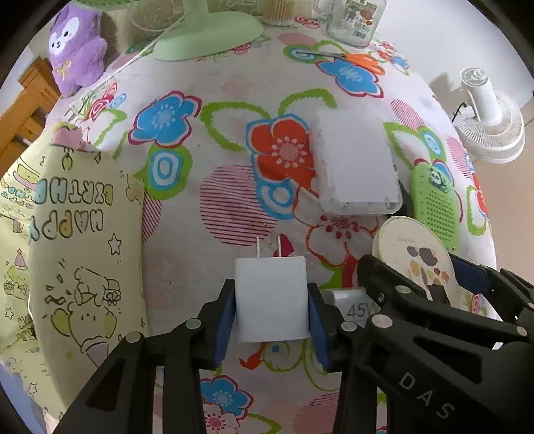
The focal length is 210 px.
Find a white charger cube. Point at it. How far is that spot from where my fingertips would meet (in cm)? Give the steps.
Where the fingertips would meet: at (268, 286), depth: about 13.1 cm
White charger cube: at (271, 286), depth: about 10.3 cm
Ahead = object depth - fingertip depth = 10.3 - 13.1 = -2.8 cm
Right of the fingertips: about 0.2 cm
Down from the fingertips: about -0.7 cm
Straight-line distance = sqrt(ahead^2 + right^2 + down^2) = sqrt((-2.8)^2 + 0.2^2 + (-0.7)^2) = 2.9 cm
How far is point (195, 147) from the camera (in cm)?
15.1
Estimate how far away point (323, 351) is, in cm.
6.8
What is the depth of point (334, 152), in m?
0.123
